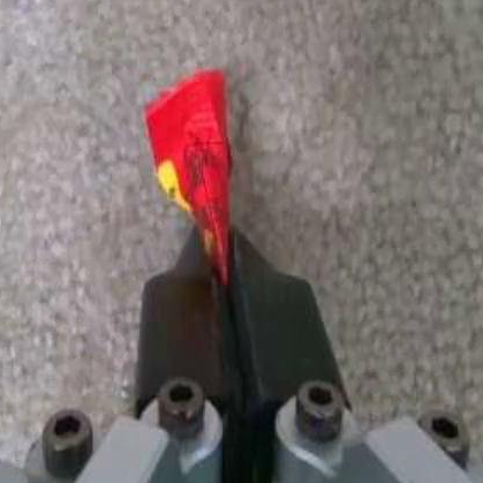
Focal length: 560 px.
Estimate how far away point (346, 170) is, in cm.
12.5
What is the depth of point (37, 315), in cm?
13.5
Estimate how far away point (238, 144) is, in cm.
12.8
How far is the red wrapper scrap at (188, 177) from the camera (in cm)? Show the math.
Actual size: about 1.6 cm
Edge pixels: (158, 180), (230, 175)
Apparent size = sqrt((230 - 158)^2 + (180 - 175)^2) = 72 px
Depth = focal length * actual size / apparent size = 560 * 1.6 / 72 = 12.4 cm
